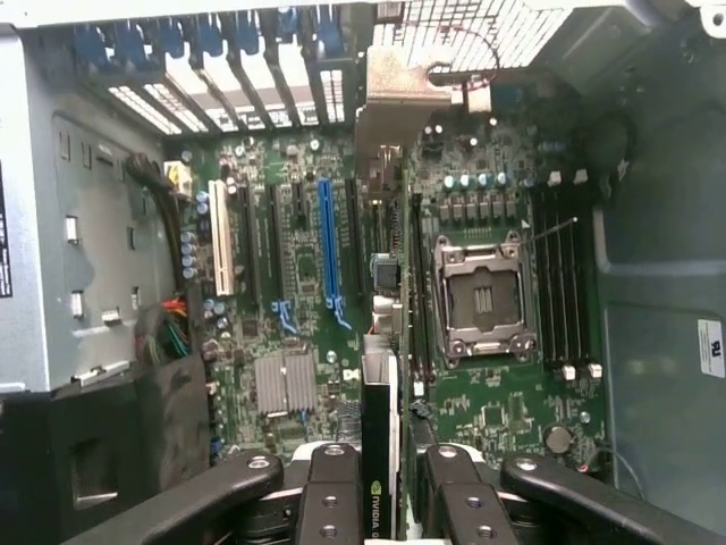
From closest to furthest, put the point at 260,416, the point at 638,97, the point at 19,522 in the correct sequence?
the point at 19,522 → the point at 638,97 → the point at 260,416

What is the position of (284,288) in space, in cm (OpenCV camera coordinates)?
(-6.0, 0.9, 34.5)

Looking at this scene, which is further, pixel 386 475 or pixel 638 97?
pixel 638 97

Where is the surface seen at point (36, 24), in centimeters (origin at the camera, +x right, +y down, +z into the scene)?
(-14.5, -11.3, 19.7)

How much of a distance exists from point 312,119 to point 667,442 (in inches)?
12.77

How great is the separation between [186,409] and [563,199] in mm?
313

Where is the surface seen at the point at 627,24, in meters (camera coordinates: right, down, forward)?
(0.136, -0.129, 0.225)

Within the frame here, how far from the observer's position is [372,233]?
0.35m

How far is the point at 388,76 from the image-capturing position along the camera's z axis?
0.388 ft

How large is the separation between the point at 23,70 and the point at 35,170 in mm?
45

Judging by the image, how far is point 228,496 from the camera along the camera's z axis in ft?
0.28

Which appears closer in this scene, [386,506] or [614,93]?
[386,506]

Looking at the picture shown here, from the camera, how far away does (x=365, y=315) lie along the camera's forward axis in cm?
34.6

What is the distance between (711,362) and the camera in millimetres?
239

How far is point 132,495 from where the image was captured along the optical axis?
0.23m

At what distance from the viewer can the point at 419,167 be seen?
0.35 metres

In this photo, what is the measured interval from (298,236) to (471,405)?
0.19 metres

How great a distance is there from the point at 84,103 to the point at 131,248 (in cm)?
8.7

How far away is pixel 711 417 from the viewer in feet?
0.79

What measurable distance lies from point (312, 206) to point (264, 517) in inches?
10.86

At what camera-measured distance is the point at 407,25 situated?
0.24m

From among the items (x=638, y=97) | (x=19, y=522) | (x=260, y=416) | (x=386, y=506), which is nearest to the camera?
(x=386, y=506)

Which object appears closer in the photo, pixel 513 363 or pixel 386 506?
pixel 386 506
